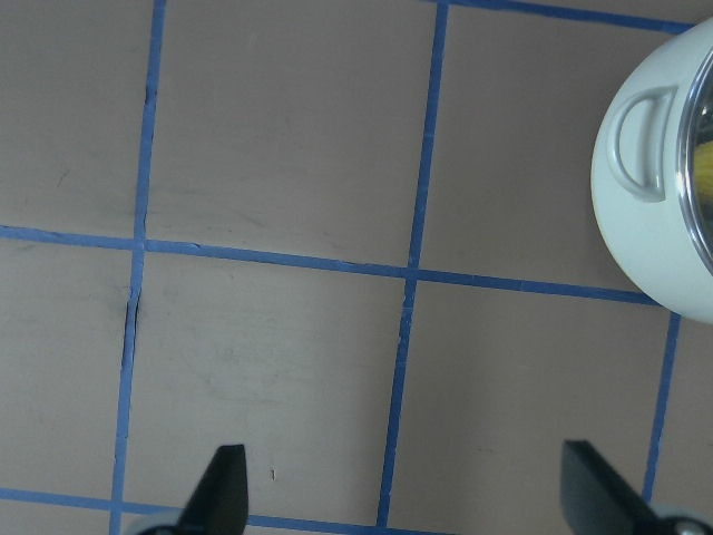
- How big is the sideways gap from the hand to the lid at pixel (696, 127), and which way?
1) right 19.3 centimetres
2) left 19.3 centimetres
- 1
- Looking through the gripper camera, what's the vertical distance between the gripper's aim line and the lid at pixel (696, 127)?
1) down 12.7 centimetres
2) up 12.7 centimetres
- 2
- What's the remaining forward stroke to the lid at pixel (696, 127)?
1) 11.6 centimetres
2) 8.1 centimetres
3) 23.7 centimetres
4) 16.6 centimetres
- 4
